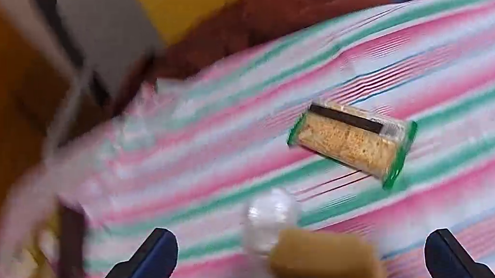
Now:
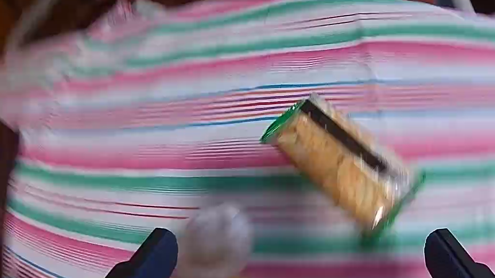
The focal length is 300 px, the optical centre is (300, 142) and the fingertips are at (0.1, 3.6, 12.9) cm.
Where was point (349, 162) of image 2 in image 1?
[354, 132]
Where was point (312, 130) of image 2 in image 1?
[321, 121]
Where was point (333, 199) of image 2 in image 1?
[350, 164]
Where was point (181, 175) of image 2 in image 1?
[232, 190]
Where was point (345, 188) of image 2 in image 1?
[356, 150]
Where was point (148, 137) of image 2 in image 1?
[200, 173]
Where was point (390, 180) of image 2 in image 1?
[388, 135]
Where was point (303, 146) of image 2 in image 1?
[317, 135]
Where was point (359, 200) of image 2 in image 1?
[369, 156]
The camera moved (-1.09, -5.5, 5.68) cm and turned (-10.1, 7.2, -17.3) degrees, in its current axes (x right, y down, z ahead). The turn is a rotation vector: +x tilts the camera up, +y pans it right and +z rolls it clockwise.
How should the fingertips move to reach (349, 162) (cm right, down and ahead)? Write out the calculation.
In image 1: (354, 132)
Lens distortion: small
With the camera's turn undone = (354, 132) rotated by (10.1, -7.2, 17.3) degrees = (325, 91)
Disparity in y = 91 - 162 = -71 px
Pixels from centre = 91 - 142 = -51 px
Depth = (focal length * move down - pixels from centre * move ahead) / disparity = (300 * (-5.5) - (-51) * 5.68) / (-71) = (-1650 - (-289.68)) / (-71) = -1360.32 / (-71) = 19.2 cm
Right of the camera = (x - centre x) * depth / focal length = (349 - 300) * 19.2 / 300 = 3.1 cm
Down from the camera = (y - centre y) * depth / focal length = (162 - 142) * 19.2 / 300 = 1.3 cm
From the fingertips = (right, down, depth) - fingertips = (3.1, 1.3, 19.2) - (0.1, 3.6, 12.9) = (3.0, -2.3, 6.3) cm
Would the fingertips close on that exact spot? no
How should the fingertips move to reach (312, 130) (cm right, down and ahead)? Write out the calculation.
In image 1: (321, 121)
Lens distortion: small
With the camera's turn undone = (321, 121) rotated by (10.1, -7.2, 17.3) degrees = (297, 69)
Disparity in y = 69 - 130 = -61 px
Pixels from centre = 69 - 142 = -73 px
Depth = (focal length * move down - pixels from centre * move ahead) / disparity = (300 * (-5.5) - (-73) * 5.68) / (-61) = (-1650 - (-414.64)) / (-61) = -1235.36 / (-61) = 20.3 cm
Right of the camera = (x - centre x) * depth / focal length = (312 - 300) * 20.3 / 300 = 0.8 cm
Down from the camera = (y - centre y) * depth / focal length = (130 - 142) * 20.3 / 300 = -0.8 cm
From the fingertips = (right, down, depth) - fingertips = (0.8, -0.8, 20.3) - (0.1, 3.6, 12.9) = (0.7, -4.4, 7.4) cm
Would the fingertips close on that exact spot? no
